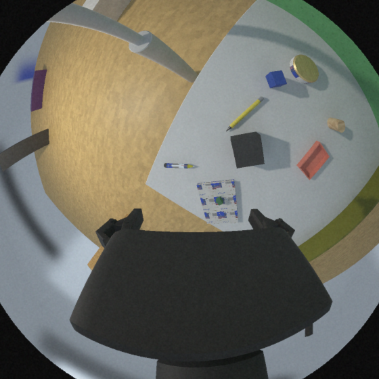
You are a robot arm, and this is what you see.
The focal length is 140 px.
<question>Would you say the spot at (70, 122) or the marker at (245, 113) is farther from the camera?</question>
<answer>The spot at (70, 122).</answer>
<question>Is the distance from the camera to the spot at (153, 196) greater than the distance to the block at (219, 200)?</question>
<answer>Yep.</answer>
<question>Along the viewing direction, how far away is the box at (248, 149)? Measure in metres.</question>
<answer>0.31 metres.</answer>
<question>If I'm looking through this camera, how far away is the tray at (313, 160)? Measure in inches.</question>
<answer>12 inches.</answer>
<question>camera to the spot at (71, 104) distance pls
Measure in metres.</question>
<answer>1.07 metres.</answer>
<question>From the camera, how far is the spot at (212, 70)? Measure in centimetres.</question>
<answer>27 centimetres.</answer>
